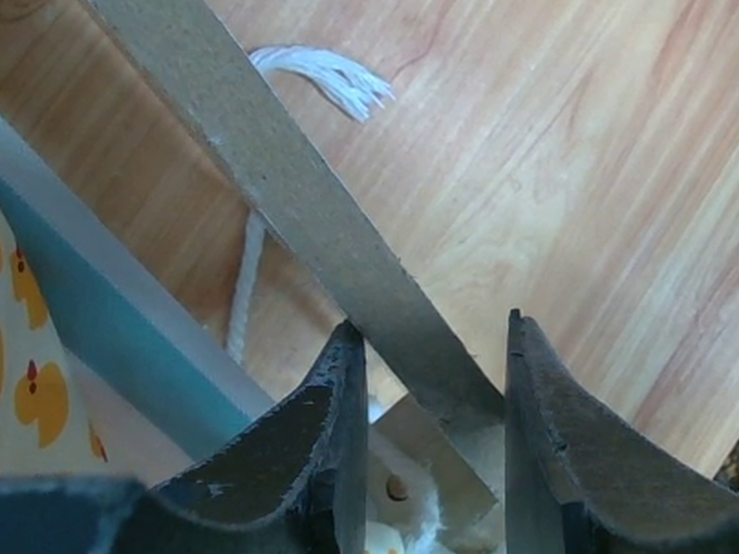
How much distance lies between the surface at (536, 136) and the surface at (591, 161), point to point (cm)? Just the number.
2.8

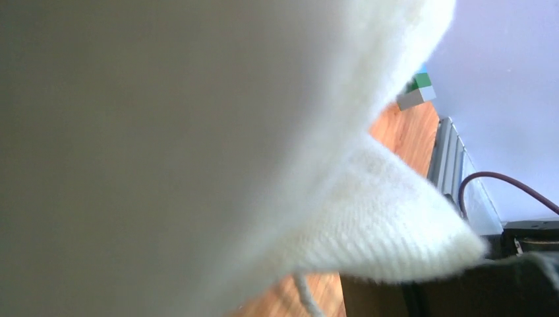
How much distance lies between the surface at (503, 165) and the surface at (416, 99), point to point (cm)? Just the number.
34.0

